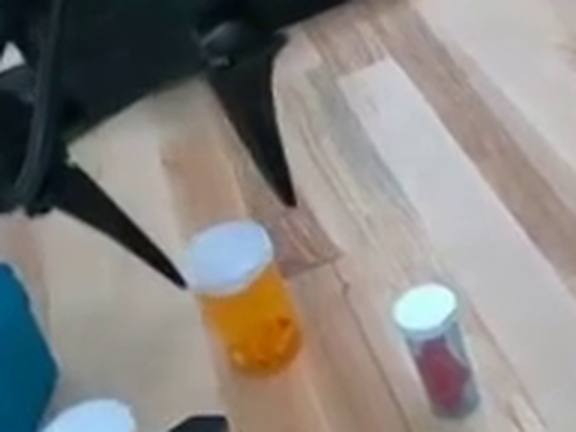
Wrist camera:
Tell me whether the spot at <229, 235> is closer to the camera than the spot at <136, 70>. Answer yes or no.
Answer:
No.
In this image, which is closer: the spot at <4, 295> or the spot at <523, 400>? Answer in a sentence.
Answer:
In this photo, of the spot at <4, 295> and the spot at <523, 400>, the one closer to the camera is the spot at <523, 400>.
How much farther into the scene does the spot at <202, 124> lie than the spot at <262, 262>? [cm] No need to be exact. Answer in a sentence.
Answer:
The range offset of the spot at <202, 124> beyond the spot at <262, 262> is 25 cm.
